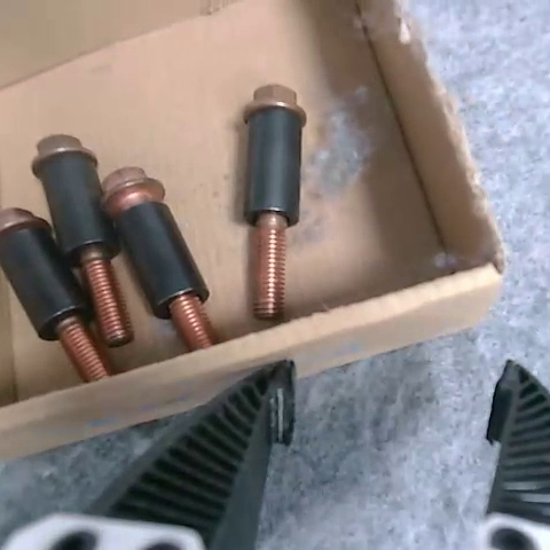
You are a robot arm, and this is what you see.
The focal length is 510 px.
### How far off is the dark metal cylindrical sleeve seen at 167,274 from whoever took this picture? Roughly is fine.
The camera is 0.16 meters from the dark metal cylindrical sleeve seen at 167,274.

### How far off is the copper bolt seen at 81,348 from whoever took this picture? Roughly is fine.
The camera is 0.16 meters from the copper bolt seen at 81,348.

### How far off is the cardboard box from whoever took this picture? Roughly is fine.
The camera is 0.16 meters from the cardboard box.

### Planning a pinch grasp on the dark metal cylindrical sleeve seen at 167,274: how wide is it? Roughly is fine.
My estimate is 0.02 meters.

